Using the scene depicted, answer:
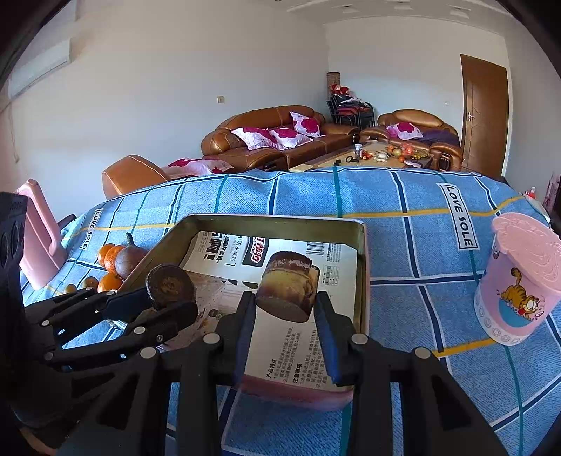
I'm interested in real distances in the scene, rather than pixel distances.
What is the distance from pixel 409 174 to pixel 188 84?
2.580 meters

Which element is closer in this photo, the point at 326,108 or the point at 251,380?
the point at 251,380

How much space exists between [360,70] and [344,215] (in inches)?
166.72

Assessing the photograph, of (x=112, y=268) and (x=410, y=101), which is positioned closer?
(x=112, y=268)

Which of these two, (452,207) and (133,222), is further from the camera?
(133,222)

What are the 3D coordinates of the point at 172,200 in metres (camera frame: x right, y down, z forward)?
(-0.168, -0.062, 0.293)

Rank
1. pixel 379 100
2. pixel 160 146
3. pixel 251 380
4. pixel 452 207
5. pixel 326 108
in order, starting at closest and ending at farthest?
pixel 251 380 < pixel 452 207 < pixel 160 146 < pixel 379 100 < pixel 326 108

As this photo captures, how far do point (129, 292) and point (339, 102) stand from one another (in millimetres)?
3912

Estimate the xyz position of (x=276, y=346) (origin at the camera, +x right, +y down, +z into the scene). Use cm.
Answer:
(-0.5, 7.8, 14.8)

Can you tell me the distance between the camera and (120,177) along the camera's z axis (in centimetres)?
89.1

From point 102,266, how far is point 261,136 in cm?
206.2

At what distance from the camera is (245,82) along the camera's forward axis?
7.352 feet

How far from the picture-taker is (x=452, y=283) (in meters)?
0.164

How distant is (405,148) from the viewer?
1.470 meters

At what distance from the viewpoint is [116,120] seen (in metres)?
1.394

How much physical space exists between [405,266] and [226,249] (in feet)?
0.634

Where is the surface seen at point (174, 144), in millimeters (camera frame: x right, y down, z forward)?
(-1187, -1064, 1974)

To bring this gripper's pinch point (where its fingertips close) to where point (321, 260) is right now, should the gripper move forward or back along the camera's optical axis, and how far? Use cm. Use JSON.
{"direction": "forward", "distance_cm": 8.1}

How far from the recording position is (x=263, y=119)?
2.385 m

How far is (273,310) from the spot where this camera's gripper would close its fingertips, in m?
0.017

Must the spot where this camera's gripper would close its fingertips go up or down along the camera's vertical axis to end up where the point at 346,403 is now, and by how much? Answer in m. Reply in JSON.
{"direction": "down", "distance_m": 0.056}

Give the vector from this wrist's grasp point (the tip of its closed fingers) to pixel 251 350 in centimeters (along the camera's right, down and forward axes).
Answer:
(-2.4, 4.5, 1.8)

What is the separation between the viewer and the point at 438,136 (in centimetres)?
214.6

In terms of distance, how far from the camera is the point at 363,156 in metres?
1.508

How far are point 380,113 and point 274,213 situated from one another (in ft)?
13.184

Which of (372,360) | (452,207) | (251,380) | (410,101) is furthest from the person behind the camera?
(410,101)

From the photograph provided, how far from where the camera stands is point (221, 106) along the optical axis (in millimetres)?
2179
